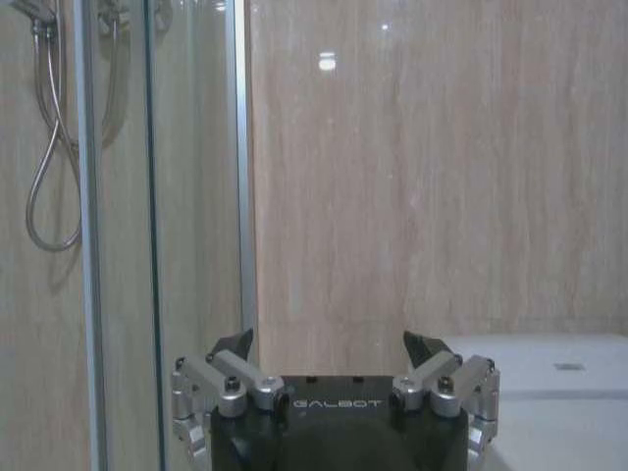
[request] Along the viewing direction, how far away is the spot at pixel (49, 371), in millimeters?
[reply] 799mm
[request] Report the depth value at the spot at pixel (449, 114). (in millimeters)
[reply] 746mm
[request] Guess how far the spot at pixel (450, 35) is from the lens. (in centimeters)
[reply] 75.8cm
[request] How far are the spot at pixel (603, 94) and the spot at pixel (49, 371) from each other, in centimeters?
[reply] 143.1cm
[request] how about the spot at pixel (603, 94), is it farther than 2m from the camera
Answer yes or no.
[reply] no
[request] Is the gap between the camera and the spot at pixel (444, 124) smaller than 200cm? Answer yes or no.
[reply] yes
